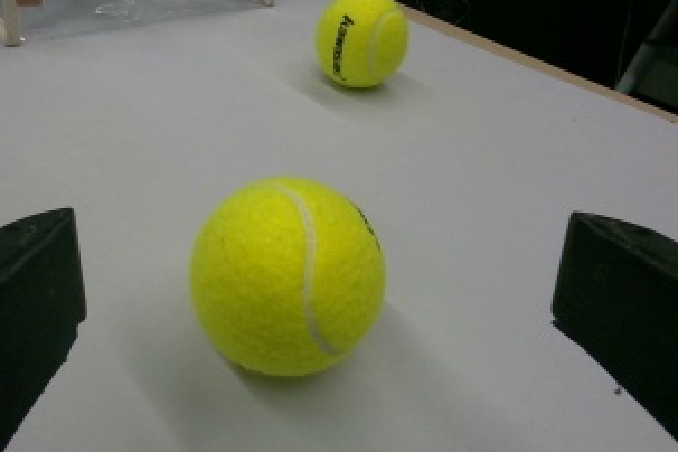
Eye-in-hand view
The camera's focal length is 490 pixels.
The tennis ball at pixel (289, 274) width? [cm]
Around 5.9 cm across.
